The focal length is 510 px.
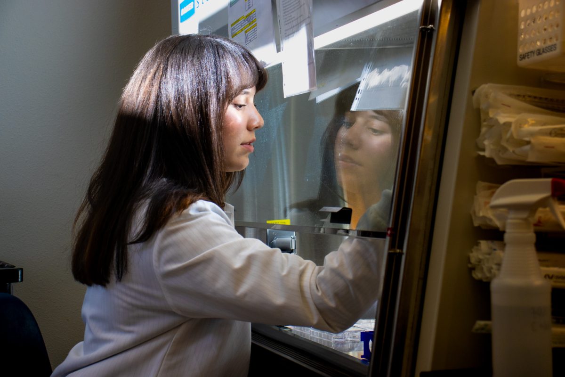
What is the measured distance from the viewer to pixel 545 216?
0.68 metres

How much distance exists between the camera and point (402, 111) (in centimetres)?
88

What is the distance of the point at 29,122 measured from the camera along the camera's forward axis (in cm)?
215

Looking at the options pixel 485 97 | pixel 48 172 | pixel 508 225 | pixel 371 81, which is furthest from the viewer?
pixel 48 172

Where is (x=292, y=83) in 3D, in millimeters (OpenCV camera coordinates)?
(24, -261, 1255)

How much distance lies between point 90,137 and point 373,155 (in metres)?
1.67

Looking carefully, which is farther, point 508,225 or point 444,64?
point 444,64

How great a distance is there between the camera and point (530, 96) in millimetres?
739

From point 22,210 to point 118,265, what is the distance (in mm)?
1449

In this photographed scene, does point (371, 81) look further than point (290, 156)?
No

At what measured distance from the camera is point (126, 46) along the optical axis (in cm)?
236

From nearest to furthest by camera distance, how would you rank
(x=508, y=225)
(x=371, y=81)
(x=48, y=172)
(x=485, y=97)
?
(x=508, y=225)
(x=485, y=97)
(x=371, y=81)
(x=48, y=172)

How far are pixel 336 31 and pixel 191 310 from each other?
660 mm

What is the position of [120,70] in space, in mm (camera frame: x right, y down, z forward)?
(-749, -544, 2342)

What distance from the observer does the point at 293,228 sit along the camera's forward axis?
45.0 inches

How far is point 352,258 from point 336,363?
12.9 inches

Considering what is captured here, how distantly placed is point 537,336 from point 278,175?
2.72ft

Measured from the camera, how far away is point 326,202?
1108 millimetres

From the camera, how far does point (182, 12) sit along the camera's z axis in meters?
1.83

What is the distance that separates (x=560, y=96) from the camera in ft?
2.49

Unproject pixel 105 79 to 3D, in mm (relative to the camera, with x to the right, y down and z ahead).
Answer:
(-806, -496, 2301)

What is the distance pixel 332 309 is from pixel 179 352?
328 mm
